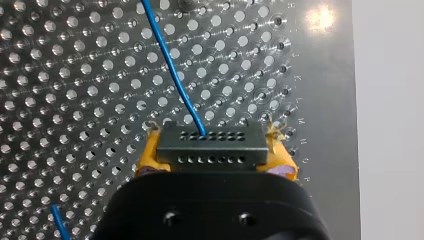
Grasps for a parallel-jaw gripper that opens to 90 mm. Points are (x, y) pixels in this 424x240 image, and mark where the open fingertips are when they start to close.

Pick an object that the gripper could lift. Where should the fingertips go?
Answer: [[133, 31], [204, 97]]

